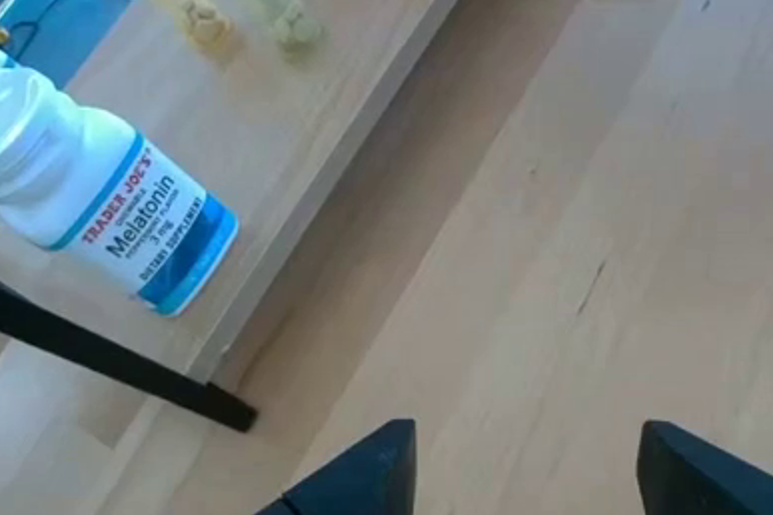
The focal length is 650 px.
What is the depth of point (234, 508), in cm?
26.6
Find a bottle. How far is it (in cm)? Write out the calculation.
Position in the image: (76, 180)
Opposite edges: (46, 249), (128, 126)
Apparent span = sqrt((128 - 46)**2 + (249 - 126)**2) = 148 px
True span ~ 4.8 cm
Distance = focal length * true span / apparent span = 650 * 4.8 / 148 = 21.1 cm
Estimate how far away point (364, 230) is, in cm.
30.9
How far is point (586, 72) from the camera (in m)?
0.307
